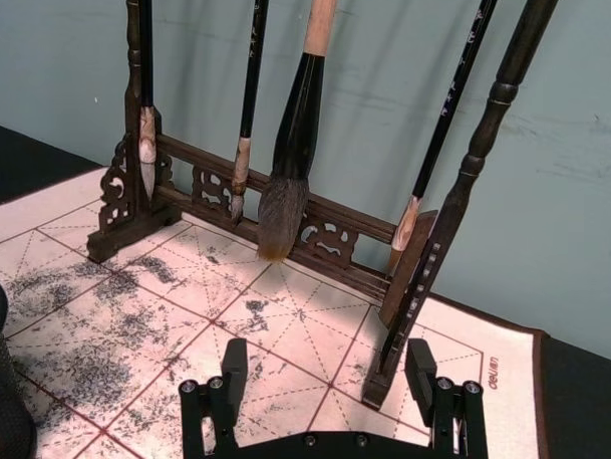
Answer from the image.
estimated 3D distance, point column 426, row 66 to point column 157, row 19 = 10.3 inches
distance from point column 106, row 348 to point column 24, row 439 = 2.8 inches
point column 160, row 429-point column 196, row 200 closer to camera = point column 160, row 429
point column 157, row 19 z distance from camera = 15.0 inches
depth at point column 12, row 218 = 14.2 inches
